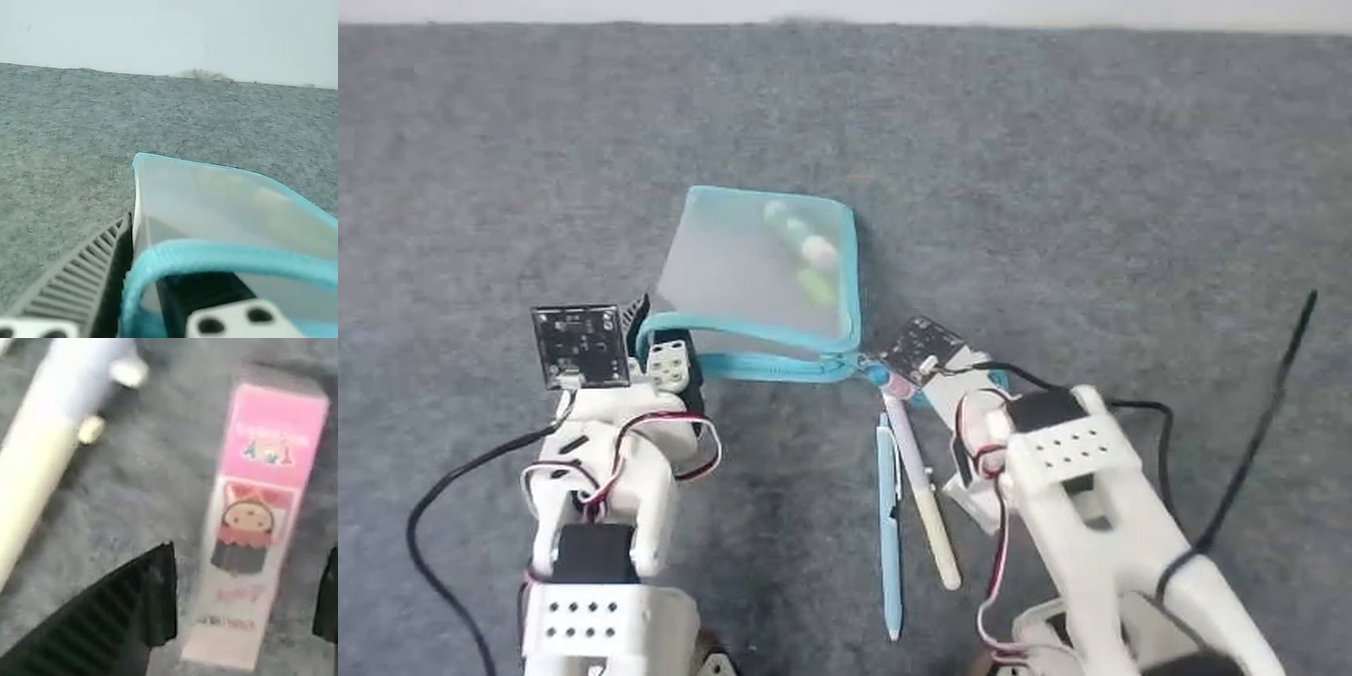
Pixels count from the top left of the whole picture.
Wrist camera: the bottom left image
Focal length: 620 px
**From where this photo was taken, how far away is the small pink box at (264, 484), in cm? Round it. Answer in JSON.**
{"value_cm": 11}

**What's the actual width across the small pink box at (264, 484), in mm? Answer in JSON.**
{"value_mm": 17}

